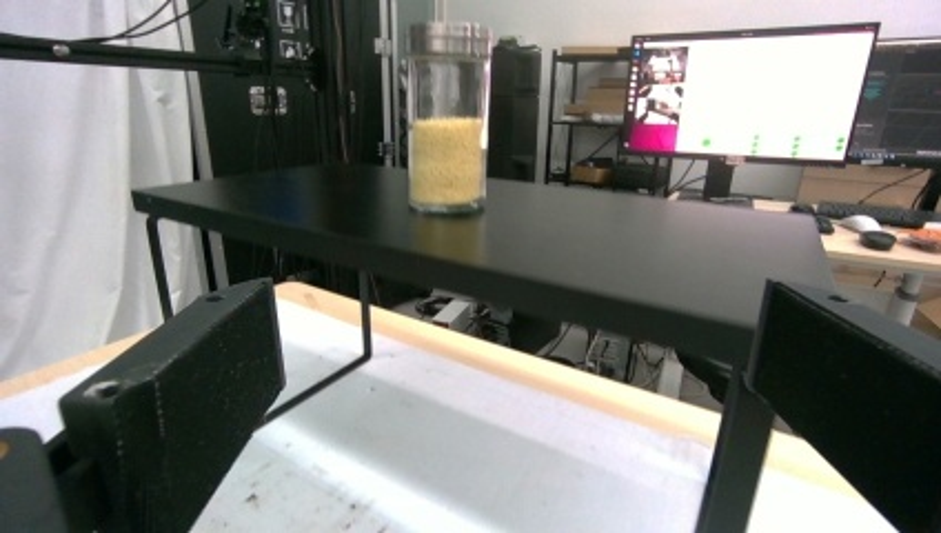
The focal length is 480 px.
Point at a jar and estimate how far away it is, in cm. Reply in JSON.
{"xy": [449, 45], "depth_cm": 24.8}
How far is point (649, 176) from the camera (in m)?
2.852
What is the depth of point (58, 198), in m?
1.439
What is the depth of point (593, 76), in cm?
312.3
